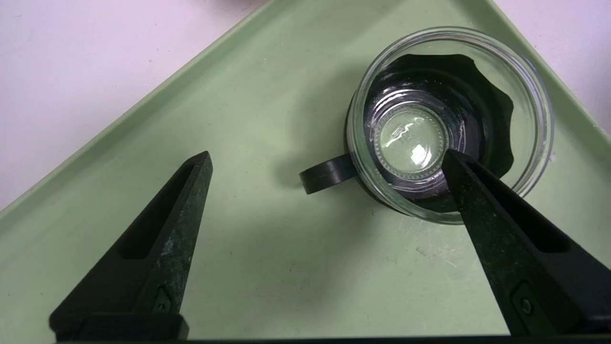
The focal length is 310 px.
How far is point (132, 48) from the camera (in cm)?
17.5
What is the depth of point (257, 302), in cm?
16.7
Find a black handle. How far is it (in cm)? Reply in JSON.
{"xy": [334, 171], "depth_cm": 13.0}
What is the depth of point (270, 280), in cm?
16.7
